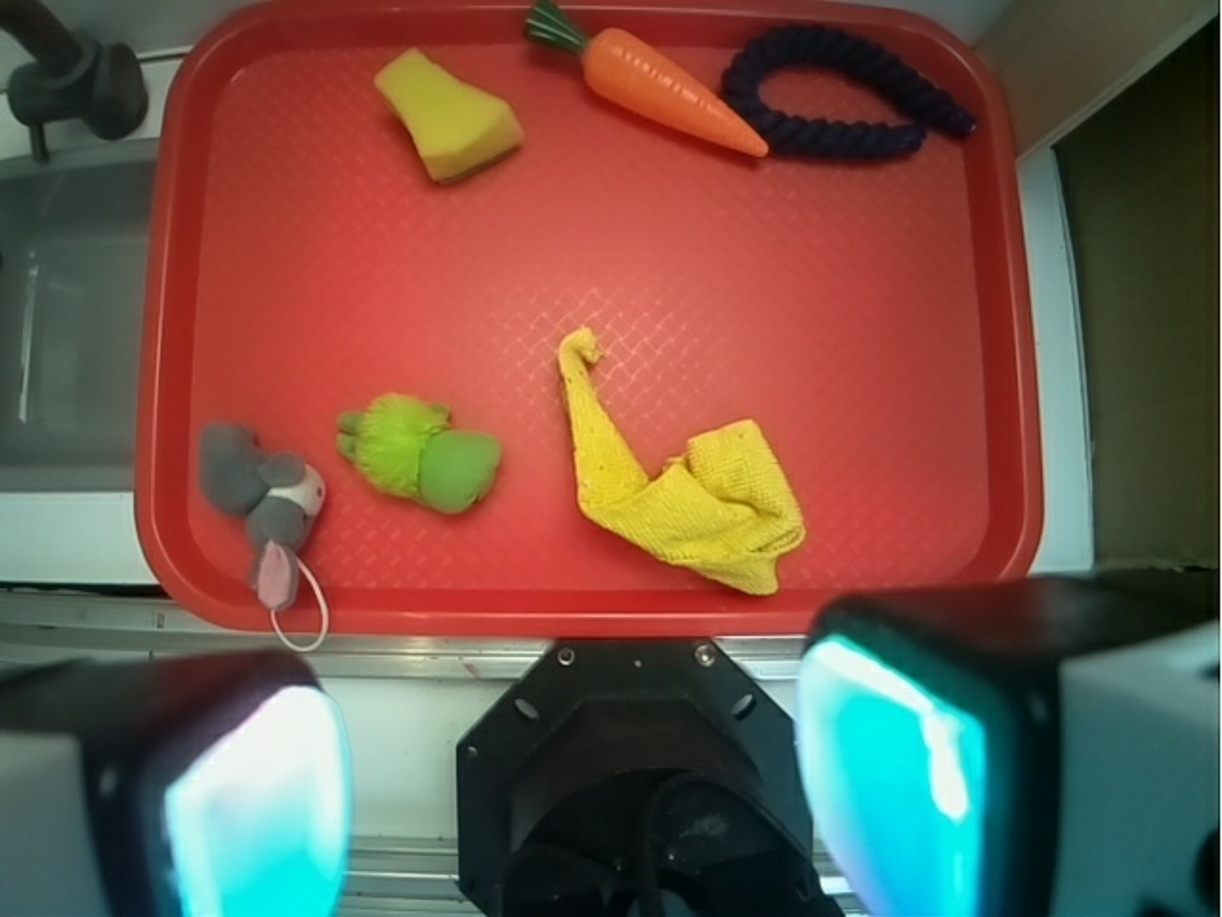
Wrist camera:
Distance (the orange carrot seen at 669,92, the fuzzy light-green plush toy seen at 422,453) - 20 centimetres
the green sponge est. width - 4 centimetres
